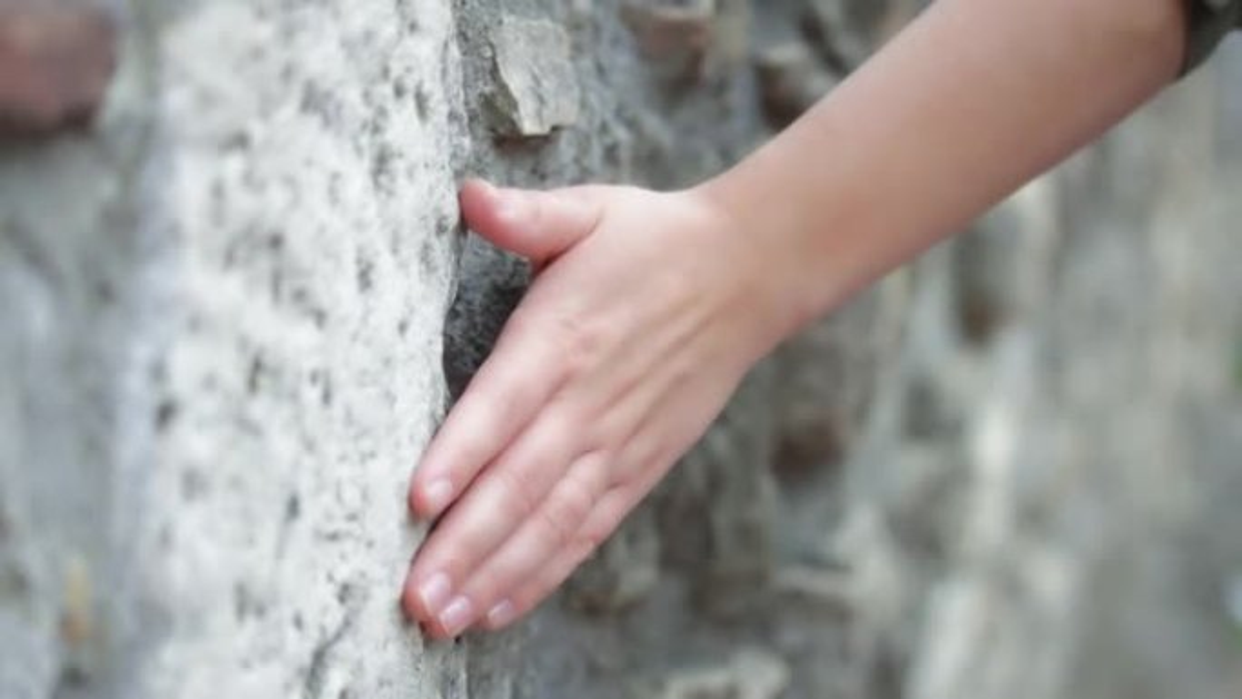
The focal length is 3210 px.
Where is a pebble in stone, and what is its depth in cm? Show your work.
Location: (532, 78)
Edge pixels: (527, 20), (540, 135)
Span in pixels = √((540 − 527)² + (135 − 20)²) = 116 px
Real span ≈ 4.0 cm
Distance = focal length × real span ÷ span in pixels = 3210 × 4.0 ÷ 116 = 110.7 cm
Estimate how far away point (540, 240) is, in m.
1.05
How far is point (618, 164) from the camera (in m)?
1.24
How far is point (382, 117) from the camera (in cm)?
95.7
